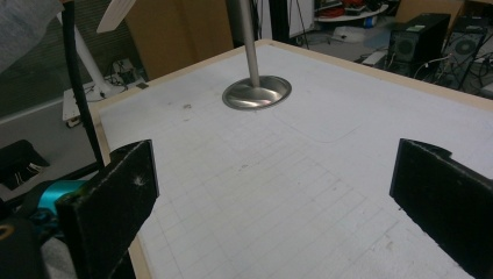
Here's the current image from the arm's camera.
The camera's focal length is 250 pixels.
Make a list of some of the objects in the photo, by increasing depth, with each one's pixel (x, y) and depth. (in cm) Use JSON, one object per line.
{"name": "silver metal stand", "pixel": [255, 92], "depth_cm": 52.4}
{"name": "brown cardboard box", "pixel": [169, 36], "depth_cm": 204.6}

